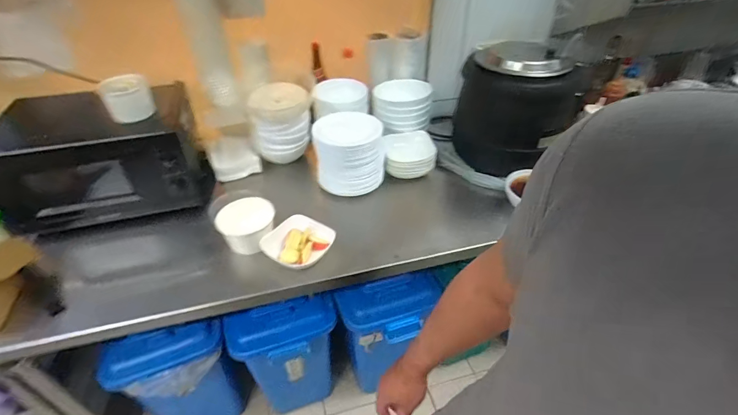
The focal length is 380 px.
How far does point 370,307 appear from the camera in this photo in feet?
4.137

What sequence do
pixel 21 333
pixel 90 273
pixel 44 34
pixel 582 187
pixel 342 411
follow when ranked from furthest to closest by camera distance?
pixel 342 411 > pixel 44 34 > pixel 90 273 > pixel 21 333 > pixel 582 187

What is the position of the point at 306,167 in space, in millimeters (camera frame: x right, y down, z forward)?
(-224, -143, 1361)

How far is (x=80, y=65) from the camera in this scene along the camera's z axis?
1231 millimetres

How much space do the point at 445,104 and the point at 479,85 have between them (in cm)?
57.0

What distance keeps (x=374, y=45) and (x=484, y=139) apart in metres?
0.574

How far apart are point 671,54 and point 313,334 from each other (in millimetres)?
2277

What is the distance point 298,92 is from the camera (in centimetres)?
125.2

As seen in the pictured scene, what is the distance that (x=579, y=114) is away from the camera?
121.2 cm

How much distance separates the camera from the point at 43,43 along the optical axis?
1.153 meters

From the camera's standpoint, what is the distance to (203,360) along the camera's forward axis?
1166 millimetres

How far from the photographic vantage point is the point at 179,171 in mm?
1060

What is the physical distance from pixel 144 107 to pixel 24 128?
0.426m

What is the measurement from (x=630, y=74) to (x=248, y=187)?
1.665 m

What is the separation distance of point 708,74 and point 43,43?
301.7cm

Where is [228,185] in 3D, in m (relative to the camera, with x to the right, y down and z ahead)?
(-0.457, -0.073, 1.238)

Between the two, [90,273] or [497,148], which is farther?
[497,148]

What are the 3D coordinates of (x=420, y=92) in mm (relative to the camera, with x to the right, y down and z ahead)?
(193, -435, 1434)

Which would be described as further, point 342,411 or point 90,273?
point 342,411

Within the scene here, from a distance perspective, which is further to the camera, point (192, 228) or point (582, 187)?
point (192, 228)

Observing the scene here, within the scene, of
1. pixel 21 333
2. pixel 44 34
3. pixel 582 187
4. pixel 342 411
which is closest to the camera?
pixel 582 187

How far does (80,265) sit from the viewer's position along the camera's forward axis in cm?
103.2

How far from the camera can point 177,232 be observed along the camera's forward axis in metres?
1.118
